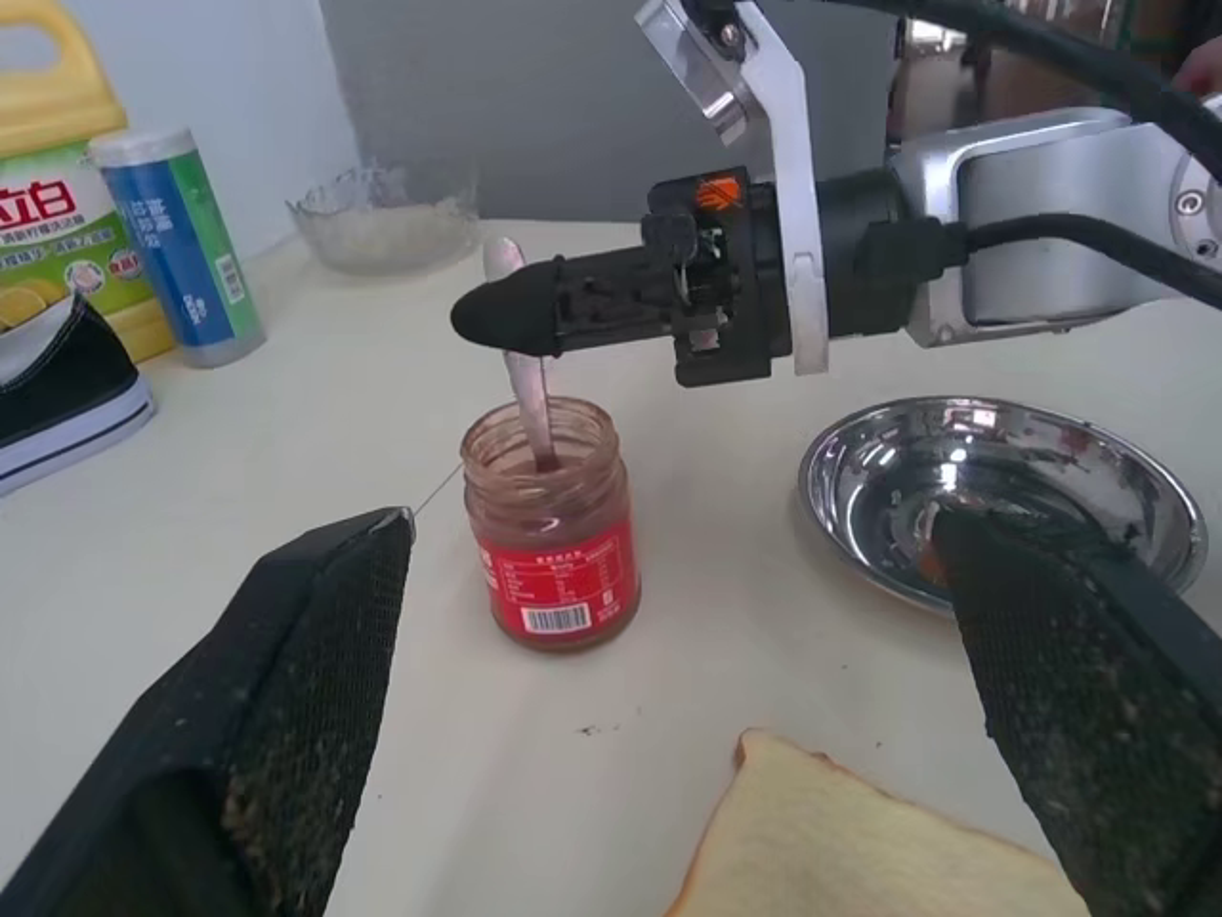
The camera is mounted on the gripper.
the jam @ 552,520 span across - 5.2 centimetres
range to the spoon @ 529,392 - 23.5 centimetres
